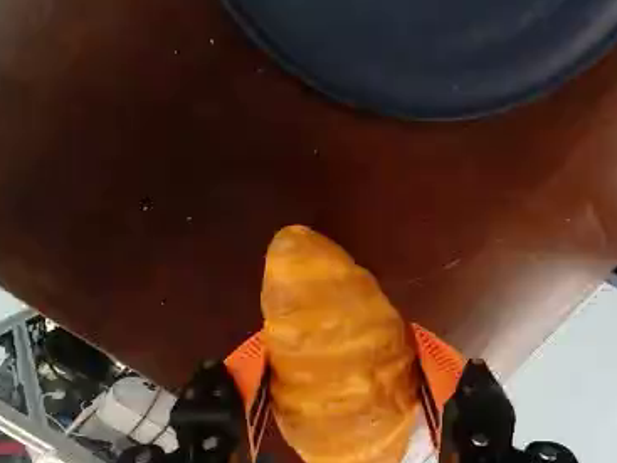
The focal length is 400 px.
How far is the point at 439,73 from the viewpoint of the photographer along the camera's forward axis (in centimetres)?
21.5

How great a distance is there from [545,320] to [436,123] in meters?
0.142

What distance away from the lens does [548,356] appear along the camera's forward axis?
993 mm

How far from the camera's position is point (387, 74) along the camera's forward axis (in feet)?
0.710

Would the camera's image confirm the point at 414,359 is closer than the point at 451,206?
Yes

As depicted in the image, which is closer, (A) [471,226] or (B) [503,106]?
(B) [503,106]

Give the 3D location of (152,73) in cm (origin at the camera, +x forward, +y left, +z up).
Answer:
(23.0, 8.2, 8.2)

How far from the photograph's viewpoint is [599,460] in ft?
3.421

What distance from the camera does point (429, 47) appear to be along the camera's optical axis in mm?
217

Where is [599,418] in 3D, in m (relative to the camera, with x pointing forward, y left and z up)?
(1.020, -0.833, -0.531)

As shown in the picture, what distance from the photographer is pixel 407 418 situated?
0.149 meters

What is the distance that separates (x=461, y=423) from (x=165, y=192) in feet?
0.640

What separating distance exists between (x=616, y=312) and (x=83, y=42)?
4.003 feet

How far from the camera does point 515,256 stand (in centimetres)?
23.6

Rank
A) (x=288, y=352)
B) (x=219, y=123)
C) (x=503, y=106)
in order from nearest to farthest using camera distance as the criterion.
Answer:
(x=288, y=352) < (x=503, y=106) < (x=219, y=123)

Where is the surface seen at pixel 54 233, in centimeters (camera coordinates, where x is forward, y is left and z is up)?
(24.5, 14.6, -0.2)

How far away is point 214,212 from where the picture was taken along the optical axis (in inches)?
9.45

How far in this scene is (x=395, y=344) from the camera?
149 mm

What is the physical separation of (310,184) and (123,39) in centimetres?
12.0

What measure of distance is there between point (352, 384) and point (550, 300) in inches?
6.59

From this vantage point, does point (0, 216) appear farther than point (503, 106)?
Yes

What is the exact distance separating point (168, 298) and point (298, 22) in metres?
0.169

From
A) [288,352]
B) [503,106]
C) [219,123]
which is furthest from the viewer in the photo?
[219,123]
